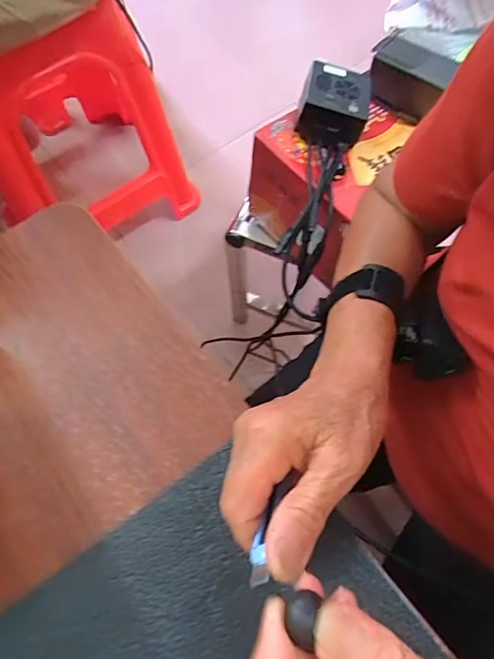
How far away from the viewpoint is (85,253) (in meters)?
0.387

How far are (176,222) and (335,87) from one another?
603 mm

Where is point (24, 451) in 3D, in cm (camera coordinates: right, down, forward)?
(-15.9, 8.7, 31.8)

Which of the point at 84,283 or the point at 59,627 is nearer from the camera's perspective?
the point at 59,627

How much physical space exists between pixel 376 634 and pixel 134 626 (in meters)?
0.169

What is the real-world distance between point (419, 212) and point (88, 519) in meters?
0.313

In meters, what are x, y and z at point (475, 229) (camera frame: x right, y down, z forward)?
(0.135, -0.059, 0.264)

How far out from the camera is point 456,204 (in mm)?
294

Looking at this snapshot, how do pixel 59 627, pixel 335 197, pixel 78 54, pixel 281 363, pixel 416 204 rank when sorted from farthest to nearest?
pixel 281 363 → pixel 78 54 → pixel 335 197 → pixel 416 204 → pixel 59 627

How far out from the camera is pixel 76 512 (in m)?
0.297

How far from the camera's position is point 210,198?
1152 mm

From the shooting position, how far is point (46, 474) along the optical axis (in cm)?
31.0

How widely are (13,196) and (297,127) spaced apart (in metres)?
0.596

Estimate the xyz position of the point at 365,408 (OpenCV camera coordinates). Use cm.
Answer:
(6.2, 4.1, 23.3)

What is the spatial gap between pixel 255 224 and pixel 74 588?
0.513 metres

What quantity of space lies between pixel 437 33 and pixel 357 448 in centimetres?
126.7

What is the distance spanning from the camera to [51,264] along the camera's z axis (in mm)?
378

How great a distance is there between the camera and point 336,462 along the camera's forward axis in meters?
0.212

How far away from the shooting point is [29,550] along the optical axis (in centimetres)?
28.5

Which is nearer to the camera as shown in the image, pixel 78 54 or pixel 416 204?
pixel 416 204

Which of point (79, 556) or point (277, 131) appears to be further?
point (277, 131)

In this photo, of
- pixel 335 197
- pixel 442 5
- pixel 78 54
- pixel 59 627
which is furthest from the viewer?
pixel 442 5

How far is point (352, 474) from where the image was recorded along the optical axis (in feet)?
0.694
